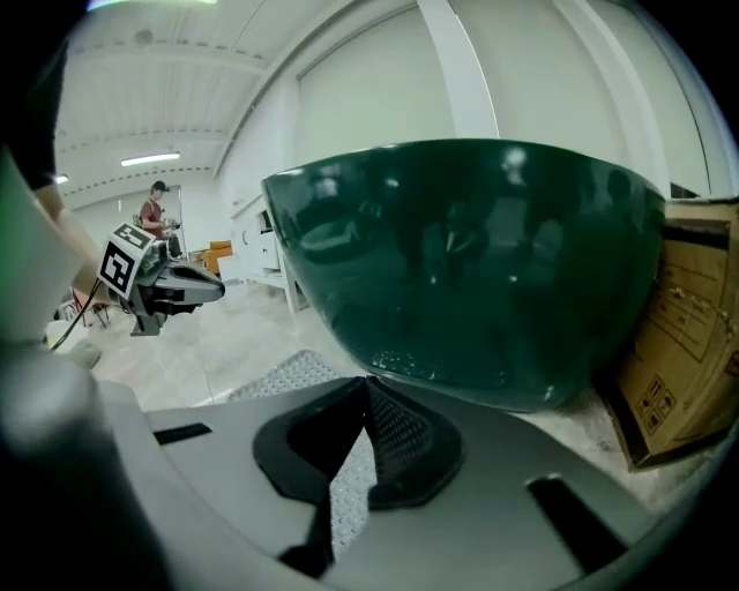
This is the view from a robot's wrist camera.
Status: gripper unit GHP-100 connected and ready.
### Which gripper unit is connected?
GHP-100

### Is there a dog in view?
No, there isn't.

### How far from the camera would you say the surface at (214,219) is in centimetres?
350.7 centimetres, roughly.

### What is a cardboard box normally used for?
Packing and shipping things

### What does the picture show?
A wide-angle gripper view of a large, glossy green bowl-like object in a white room, with a cardboard box, another gripper and a person in the background.

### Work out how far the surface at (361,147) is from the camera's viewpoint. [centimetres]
107.2 centimetres from the camera.

